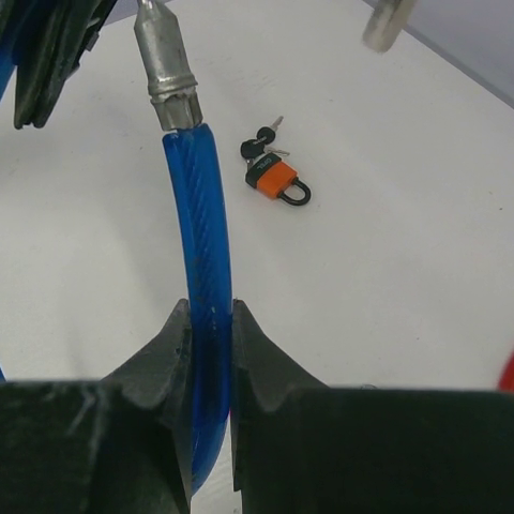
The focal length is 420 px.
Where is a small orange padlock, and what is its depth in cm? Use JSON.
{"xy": [270, 176], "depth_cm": 46.5}
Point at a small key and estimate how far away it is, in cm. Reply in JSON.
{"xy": [267, 133], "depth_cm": 51.9}
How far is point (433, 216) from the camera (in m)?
0.446
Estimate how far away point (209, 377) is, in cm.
11.5
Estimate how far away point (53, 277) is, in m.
0.448
